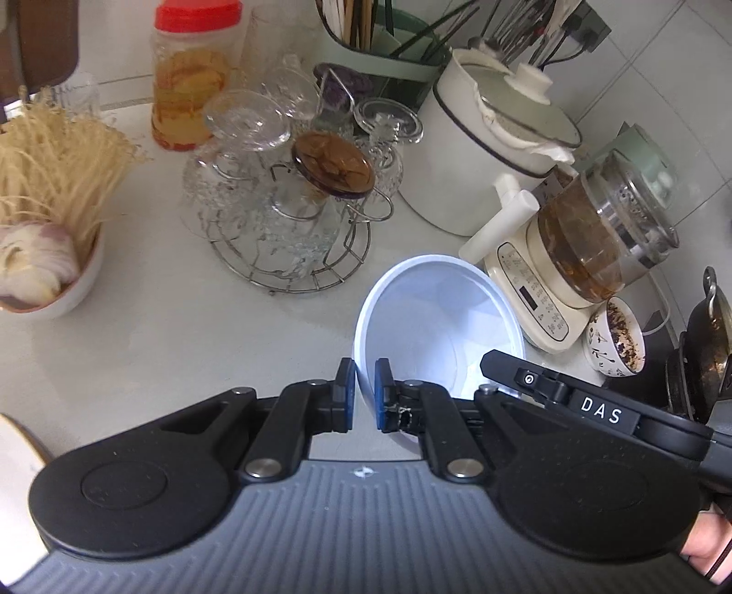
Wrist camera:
measured depth of the spot at pixel (290, 110) - 22.8 cm
more remote of the pale blue plastic bowl and the spot at pixel (580, 347) - the spot at pixel (580, 347)
distance from camera to the spot at pixel (123, 275) - 24.7 cm
white pot in frame - YES
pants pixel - not visible
